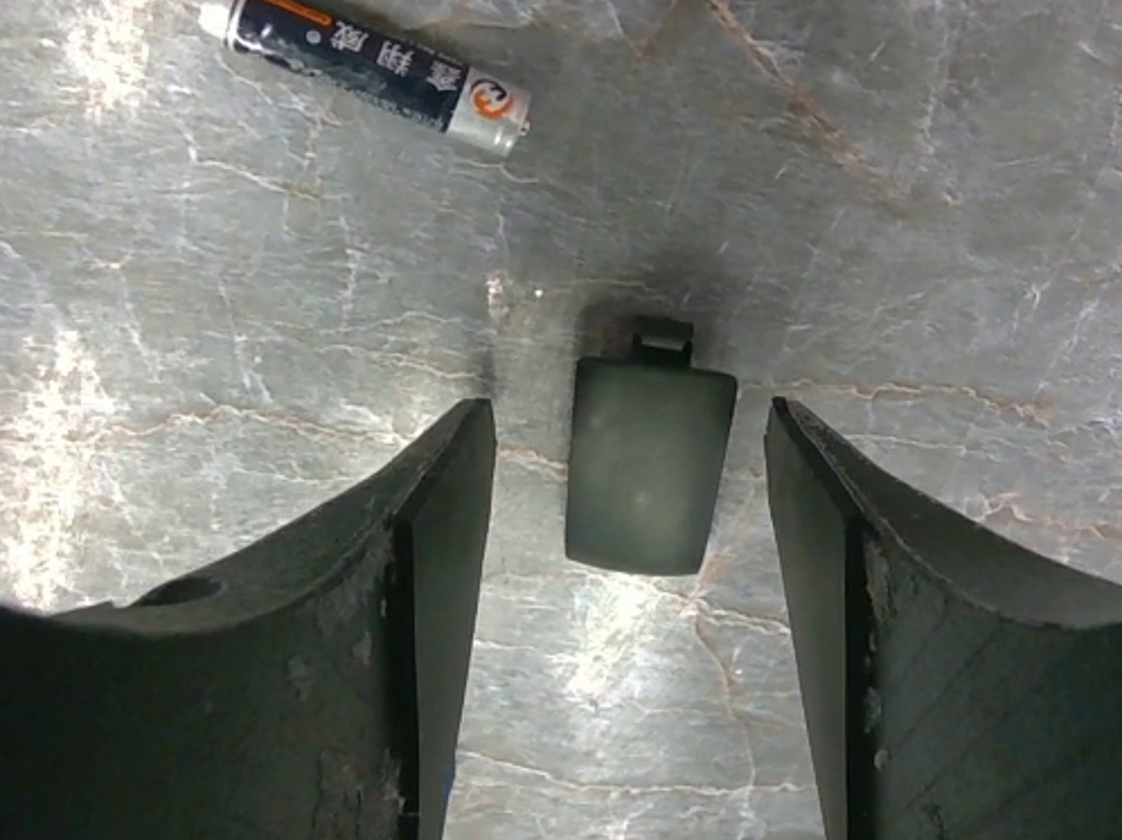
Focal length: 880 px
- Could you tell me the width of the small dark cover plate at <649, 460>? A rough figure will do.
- Approximately 27 millimeters.
